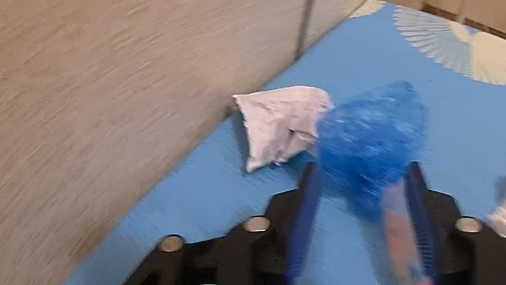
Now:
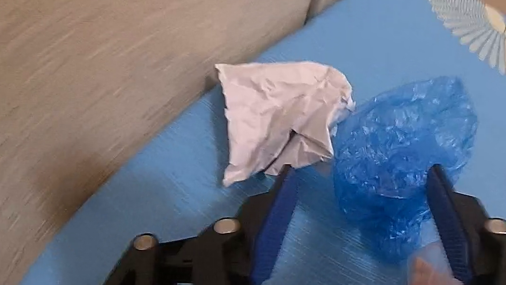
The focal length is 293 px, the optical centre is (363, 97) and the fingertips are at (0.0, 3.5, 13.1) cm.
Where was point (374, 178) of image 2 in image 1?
[346, 151]
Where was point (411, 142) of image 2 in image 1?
[375, 129]
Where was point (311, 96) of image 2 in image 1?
[302, 107]
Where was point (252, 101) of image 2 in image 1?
[262, 115]
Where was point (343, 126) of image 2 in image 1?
[323, 120]
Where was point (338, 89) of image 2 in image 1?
[320, 100]
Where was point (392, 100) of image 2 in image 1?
[357, 102]
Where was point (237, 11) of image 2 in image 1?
[241, 56]
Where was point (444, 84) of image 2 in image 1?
[397, 86]
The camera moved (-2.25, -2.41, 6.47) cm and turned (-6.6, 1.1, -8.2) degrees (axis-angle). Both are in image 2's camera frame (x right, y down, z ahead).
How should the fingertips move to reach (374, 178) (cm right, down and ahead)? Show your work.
Match in image 1: (346, 151)
Lens distortion: small
Corrected for the turn = (346, 151) rotated by (6.6, -1.1, 8.2) degrees = (336, 114)
Parallax in y = 114 − 178 = -64 px
Pixels from centre = 114 − 97 = 17 px
Depth = (focal length × move down − pixels from centre × move ahead) ÷ parallax = (293 × (-2.41) − 17 × 6.47) ÷ (-64) = (-706.13 − 109.99) ÷ (-64) = -816.12 ÷ (-64) = 12.8 cm
Right of the camera = (x − centre x) × depth ÷ focal length = (374 − 363) × 12.8 ÷ 293 = 0.5 cm
Down from the camera = (y − centre y) × depth ÷ focal length = (178 − 97) × 12.8 ÷ 293 = 3.5 cm
From the fingertips = (right, down, depth) − fingertips = (0.5, 3.5, 12.8) − (0.0, 3.5, 13.1) = (0.5, 0.0, -0.3) cm
Between the fingers? yes
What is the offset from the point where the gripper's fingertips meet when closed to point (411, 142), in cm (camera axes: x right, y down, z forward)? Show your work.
Match in image 1: (375, 129)
Lens distortion: small
Corrected for the turn = (375, 129) rotated by (6.6, -1.1, 8.2) degrees = (367, 96)
Parallax in y = 96 − 142 = -46 px
Pixels from centre = 96 − 97 = -1 px
Depth = (focal length × move down − pixels from centre × move ahead) ÷ parallax = (293 × (-2.41) − (-1) × 6.47) ÷ (-46) = (-706.13 − (-6.47)) ÷ (-46) = -699.66 ÷ (-46) = 15.2 cm
Right of the camera = (x − centre x) × depth ÷ focal length = (411 − 363) × 15.2 ÷ 293 = 2.5 cm
Down from the camera = (y − centre y) × depth ÷ focal length = (142 − 97) × 15.2 ÷ 293 = 2.3 cm
From the fingertips = (right, down, depth) − fingertips = (2.5, 2.3, 15.2) − (0.0, 3.5, 13.1) = (2.5, -1.2, 2.1) cm
Between the fingers? no
